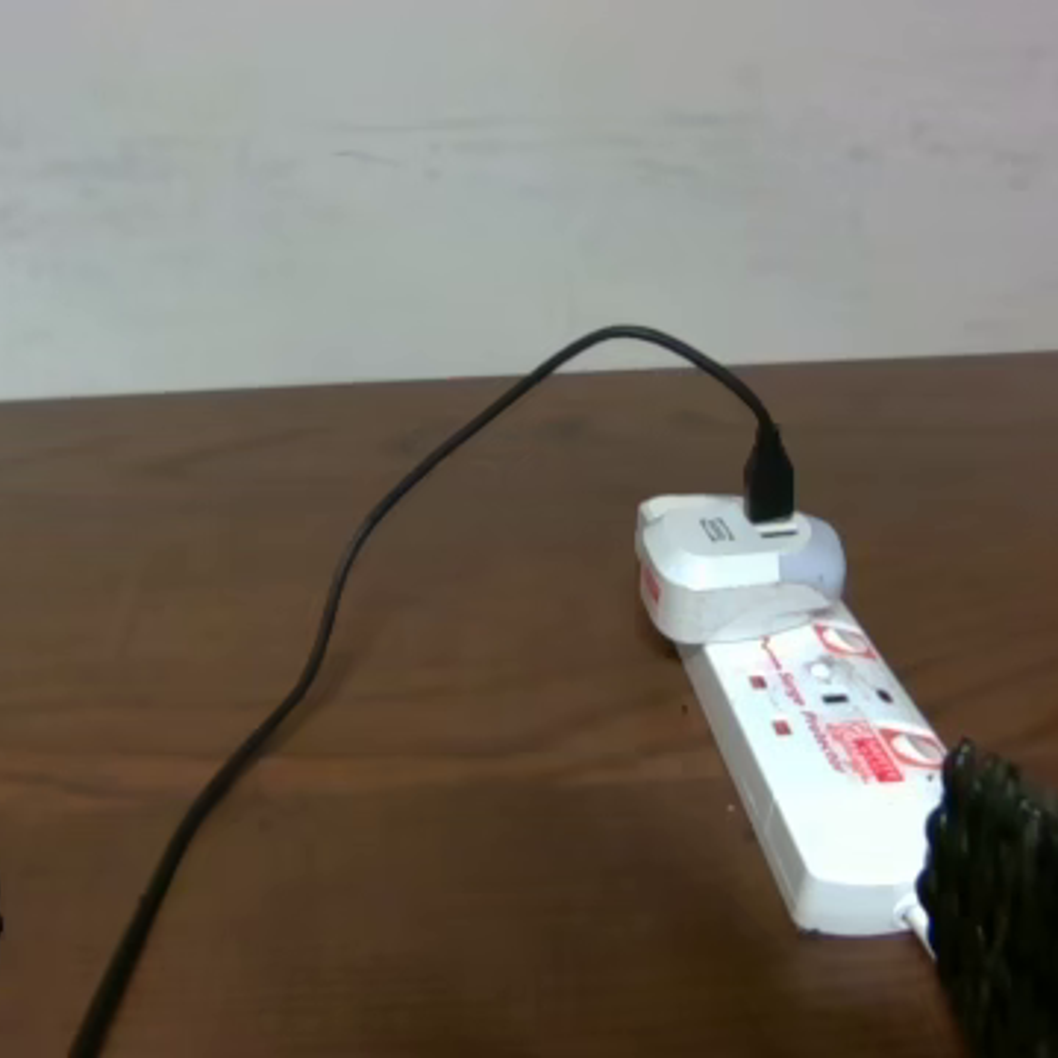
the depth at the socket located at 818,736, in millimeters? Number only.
299
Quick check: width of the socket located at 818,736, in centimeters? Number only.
6
